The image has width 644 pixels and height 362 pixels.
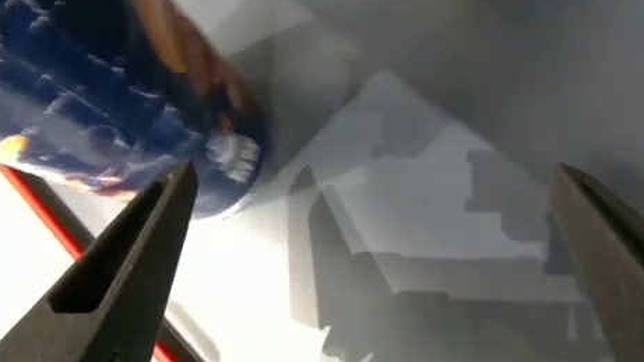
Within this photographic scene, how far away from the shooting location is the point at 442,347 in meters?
0.171

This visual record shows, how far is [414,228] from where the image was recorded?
0.186m

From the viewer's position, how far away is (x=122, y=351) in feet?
0.265

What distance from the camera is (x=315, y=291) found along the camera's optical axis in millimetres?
186

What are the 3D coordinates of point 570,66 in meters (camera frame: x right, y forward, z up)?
(0.107, 0.192, 0.049)

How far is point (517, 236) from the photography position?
178mm

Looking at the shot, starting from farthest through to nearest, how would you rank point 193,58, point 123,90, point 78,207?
point 78,207 > point 193,58 > point 123,90

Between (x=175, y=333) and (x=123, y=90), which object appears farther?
(x=175, y=333)

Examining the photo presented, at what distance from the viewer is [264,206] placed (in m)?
0.201

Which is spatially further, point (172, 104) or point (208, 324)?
point (208, 324)

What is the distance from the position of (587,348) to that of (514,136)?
87 mm

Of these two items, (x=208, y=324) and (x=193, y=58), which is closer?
(x=193, y=58)

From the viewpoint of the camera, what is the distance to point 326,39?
0.218 metres

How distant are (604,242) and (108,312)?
0.098m

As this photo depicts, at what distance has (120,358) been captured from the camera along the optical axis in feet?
0.265

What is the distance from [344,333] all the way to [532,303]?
73 millimetres

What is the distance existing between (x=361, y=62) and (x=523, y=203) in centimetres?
9.5

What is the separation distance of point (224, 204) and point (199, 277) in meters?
0.034

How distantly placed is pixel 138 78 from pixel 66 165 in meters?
0.034

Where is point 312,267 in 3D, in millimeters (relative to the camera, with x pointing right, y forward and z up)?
(-4, 189, -36)

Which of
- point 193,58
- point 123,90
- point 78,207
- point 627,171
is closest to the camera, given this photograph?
point 123,90

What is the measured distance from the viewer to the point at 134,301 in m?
0.086

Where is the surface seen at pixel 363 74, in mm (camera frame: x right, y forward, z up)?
(20, 210, 49)
